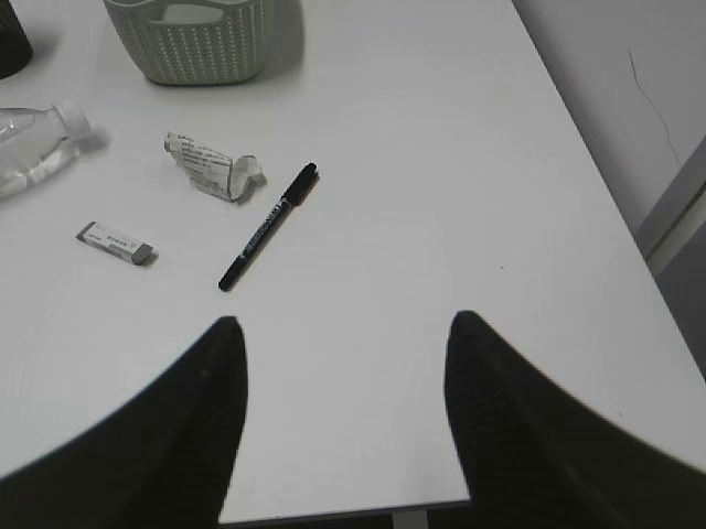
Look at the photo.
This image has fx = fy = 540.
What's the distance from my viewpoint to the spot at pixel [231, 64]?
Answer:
20.0 in
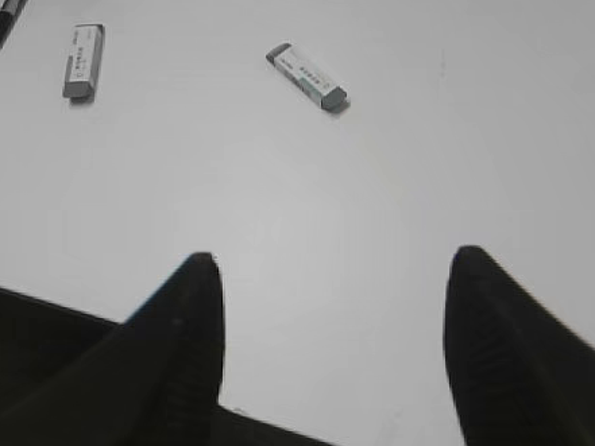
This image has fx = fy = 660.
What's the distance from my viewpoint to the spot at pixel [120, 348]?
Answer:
3.5 in
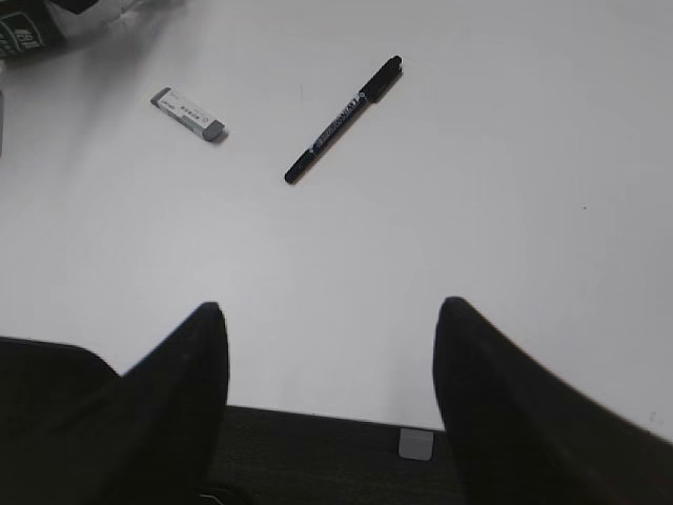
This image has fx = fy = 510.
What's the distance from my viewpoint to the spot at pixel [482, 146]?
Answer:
15.0 in
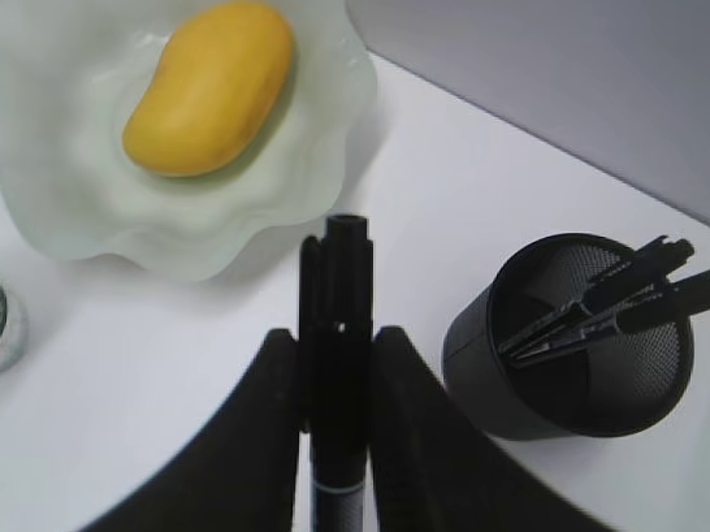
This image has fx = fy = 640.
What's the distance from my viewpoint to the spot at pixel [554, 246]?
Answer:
11.1 in
